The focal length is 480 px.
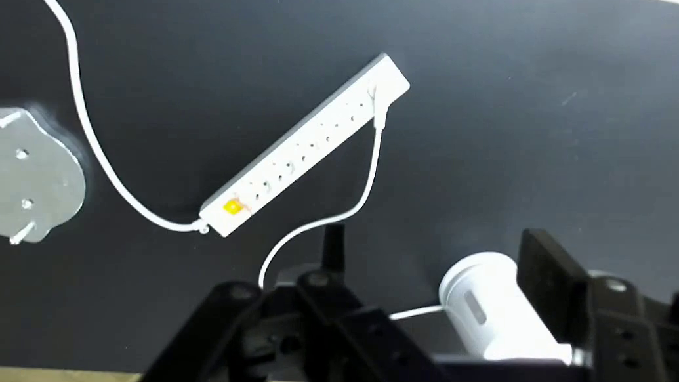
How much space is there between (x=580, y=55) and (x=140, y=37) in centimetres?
56.7

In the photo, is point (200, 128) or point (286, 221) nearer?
point (200, 128)

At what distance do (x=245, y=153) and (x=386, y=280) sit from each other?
0.30 m

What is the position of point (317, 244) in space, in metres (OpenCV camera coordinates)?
(-0.033, 0.081, 0.731)

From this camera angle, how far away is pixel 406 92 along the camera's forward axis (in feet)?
2.12

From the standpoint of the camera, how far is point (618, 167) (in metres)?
0.71

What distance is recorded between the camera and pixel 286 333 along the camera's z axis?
11.5 centimetres

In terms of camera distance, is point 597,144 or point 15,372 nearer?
point 597,144

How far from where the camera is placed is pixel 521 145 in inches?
27.10

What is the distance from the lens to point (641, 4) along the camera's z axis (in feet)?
2.03

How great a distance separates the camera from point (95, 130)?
2.094ft

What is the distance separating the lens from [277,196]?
2.277ft

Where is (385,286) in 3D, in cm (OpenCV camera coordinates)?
(7.4, 15.4, 77.1)

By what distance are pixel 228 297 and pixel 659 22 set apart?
0.73 metres

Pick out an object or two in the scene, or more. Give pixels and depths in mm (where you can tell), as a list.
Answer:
- orange switch (233, 206): 659 mm
- plug (382, 107): 620 mm
- long white power strip (308, 148): 645 mm
- thicker white cord (77, 82)

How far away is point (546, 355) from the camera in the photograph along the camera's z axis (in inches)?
23.80

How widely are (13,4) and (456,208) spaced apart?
62.4 cm

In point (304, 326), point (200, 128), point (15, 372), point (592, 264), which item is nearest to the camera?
point (304, 326)
